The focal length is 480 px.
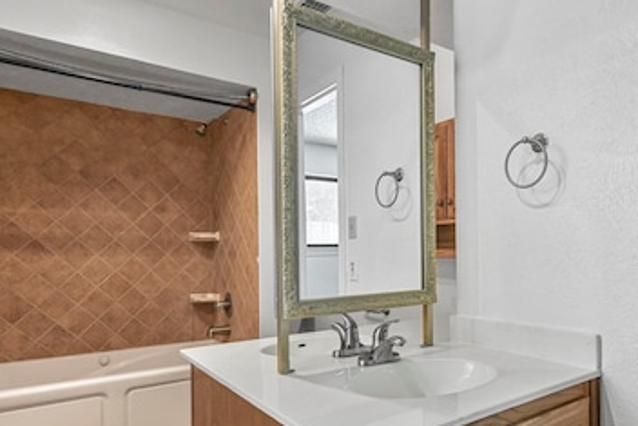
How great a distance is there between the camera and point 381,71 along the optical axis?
180 centimetres

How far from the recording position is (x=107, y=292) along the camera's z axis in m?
3.58

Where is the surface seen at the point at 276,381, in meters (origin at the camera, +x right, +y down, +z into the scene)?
(-0.11, 0.46, 1.29)

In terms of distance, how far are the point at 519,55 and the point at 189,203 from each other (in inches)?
113

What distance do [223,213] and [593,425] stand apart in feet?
9.68

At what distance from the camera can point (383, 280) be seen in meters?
1.68

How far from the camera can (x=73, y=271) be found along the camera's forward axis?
3498 mm

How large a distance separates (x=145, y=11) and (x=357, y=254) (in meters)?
1.97

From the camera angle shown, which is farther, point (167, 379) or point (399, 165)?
point (167, 379)

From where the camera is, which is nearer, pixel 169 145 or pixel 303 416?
pixel 303 416

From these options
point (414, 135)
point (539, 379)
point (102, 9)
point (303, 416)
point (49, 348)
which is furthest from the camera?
point (49, 348)

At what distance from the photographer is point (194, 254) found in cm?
388

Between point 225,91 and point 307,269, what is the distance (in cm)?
201

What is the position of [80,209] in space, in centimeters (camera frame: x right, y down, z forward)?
(-163, 0, 356)

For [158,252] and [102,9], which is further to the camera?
[158,252]

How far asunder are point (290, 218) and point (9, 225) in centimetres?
266

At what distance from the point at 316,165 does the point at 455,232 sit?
640 mm

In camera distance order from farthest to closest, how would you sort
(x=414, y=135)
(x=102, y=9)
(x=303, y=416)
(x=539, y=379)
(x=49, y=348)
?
(x=49, y=348), (x=102, y=9), (x=414, y=135), (x=539, y=379), (x=303, y=416)

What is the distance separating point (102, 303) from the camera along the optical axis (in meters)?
3.55

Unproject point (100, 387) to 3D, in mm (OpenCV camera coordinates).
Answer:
(-1125, 923, 2576)

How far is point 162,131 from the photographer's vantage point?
3886 millimetres

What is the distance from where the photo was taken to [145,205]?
3.76 meters

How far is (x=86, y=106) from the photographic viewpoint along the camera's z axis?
3.66 metres
